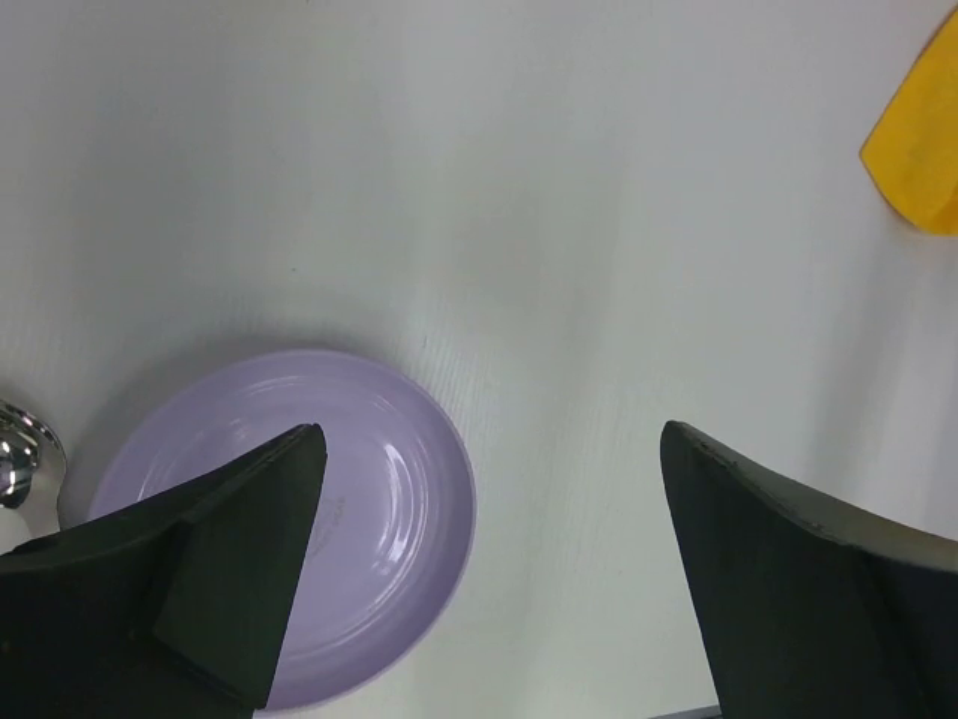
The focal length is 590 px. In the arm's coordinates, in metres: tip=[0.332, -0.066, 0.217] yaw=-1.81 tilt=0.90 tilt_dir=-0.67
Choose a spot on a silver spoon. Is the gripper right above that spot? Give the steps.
Silver spoon: pixel (32, 450)
Going straight down, the gripper lands at: (329, 371)
Offset right in the picture ≈ -0.135 m
Offset up in the picture ≈ -0.028 m
Picture right, in the arm's axes = (cos(yaw), sin(yaw)) = (cos(-1.81), sin(-1.81)) = (-0.237, -0.972)
Picture up, in the arm's axes = (-sin(yaw), cos(yaw)) = (0.972, -0.237)
Move = offset right × picture right + offset up × picture up = -0.135 × (-0.237, -0.972) + (-0.028) × (0.972, -0.237) = (0.005, 0.138) m
Goal = tip + move = (0.332, -0.066) + (0.005, 0.138) = (0.337, 0.072) m
Length of the move = √(0.005² + 0.138²) = 0.138 m
Lined up (within 0.02 m)? 0.138 ≥ 0.02, so no
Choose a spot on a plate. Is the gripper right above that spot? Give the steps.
Plate: pixel (391, 539)
Going straight down, the gripper lands at: (329, 371)
Offset right in the picture ≈ 0.035 m
Offset up in the picture ≈ -0.105 m
Picture right, in the arm's axes = (cos(yaw), sin(yaw)) = (cos(-1.81), sin(-1.81)) = (-0.237, -0.972)
Picture up, in the arm's axes = (-sin(yaw), cos(yaw)) = (0.972, -0.237)
Move = offset right × picture right + offset up × picture up = 0.035 × (-0.237, -0.972) + (-0.105) × (0.972, -0.237) = (-0.110, -0.009) m
Goal = tip + move = (0.332, -0.066) + (-0.110, -0.009) = (0.222, -0.075) m
Length of the move = √((-0.110)² + (-0.009)²) = 0.110 m
Lined up (within 0.02 m)? 0.110 ≥ 0.02, so no
